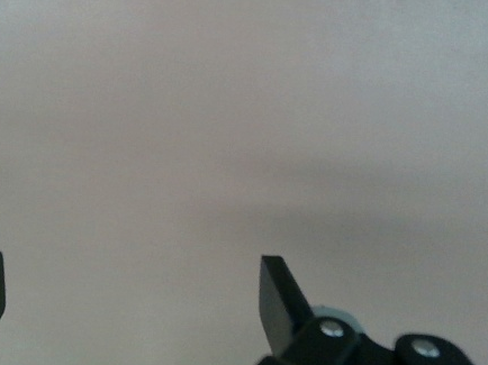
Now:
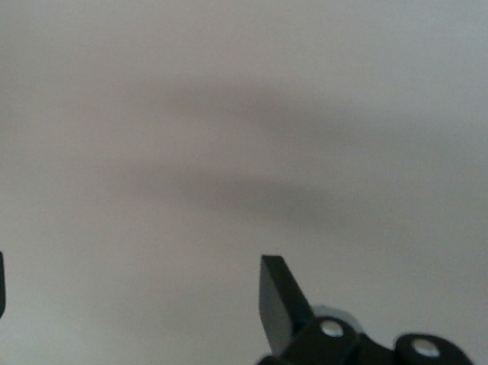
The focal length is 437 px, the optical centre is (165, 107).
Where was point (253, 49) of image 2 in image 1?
[48, 63]
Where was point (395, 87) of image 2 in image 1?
[151, 81]
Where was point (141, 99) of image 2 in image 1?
out of view
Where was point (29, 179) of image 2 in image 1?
out of view
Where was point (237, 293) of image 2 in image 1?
[64, 251]
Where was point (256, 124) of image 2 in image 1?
[58, 116]
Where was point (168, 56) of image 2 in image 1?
out of view
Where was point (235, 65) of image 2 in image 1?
[37, 75]
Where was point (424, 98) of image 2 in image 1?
[173, 88]
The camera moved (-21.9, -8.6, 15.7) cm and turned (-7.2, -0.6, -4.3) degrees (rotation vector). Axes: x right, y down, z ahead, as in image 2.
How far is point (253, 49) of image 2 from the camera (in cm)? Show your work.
Match in image 1: (48, 63)
Lens distortion: small
With the camera's turn undone = (48, 63) rotated by (7.2, 0.6, 4.3) degrees = (56, -2)
Parallax in x = 56 - 253 = -197 px
Pixels from centre = 56 - 165 = -109 px
Depth = (focal length × move right - pixels from centre × move ahead) / parallax = (437 × (-21.9) - (-109) × 15.7) / (-197) = (-9570.3 - (-1711.3)) / (-197) = -7859 / (-197) = 39.9 cm
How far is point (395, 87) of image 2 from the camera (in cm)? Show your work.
Match in image 1: (151, 81)
Lens distortion: small
With the camera's turn undone = (151, 81) rotated by (7.2, 0.6, 4.3) degrees = (160, 24)
Parallax in x = 160 - 395 = -235 px
Pixels from centre = 160 - 165 = -5 px
Depth = (focal length × move right - pixels from centre × move ahead) / parallax = (437 × (-21.9) - (-5) × 15.7) / (-235) = (-9570.3 - (-78.5)) / (-235) = -9491.8 / (-235) = 40.4 cm
